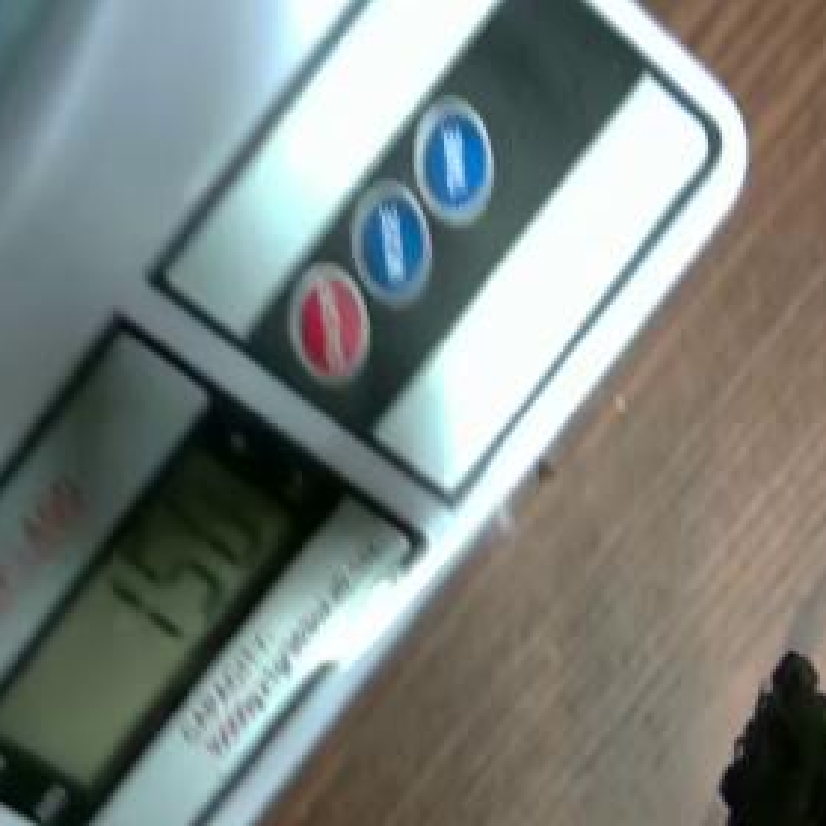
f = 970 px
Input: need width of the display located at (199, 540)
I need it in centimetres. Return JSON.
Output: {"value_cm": 2.0}
